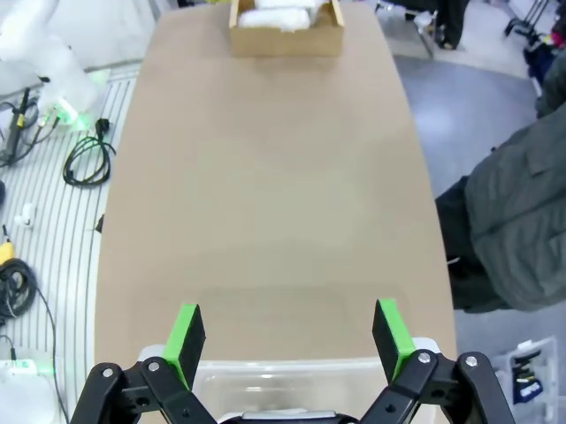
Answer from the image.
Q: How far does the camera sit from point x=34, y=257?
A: The estimated depth of point x=34, y=257 from the camera is 0.629 m.
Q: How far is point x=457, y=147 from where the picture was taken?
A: The range from the camera to point x=457, y=147 is 1.647 m.
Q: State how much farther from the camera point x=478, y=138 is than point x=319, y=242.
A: From the viewpoint, point x=478, y=138 is farther than point x=319, y=242 by approximately 1.172 m.
